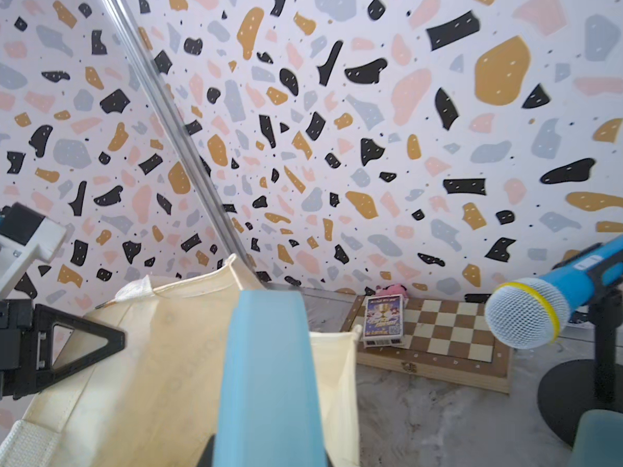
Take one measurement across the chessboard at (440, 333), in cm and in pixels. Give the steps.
Real size ≈ 12.3 cm
Opposite edges: (431, 378), (447, 300)
Apparent size = √((447 - 431)² + (378 - 300)²) = 80 px
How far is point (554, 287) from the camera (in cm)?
27.4
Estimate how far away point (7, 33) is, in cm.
55.9
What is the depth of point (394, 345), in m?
0.52
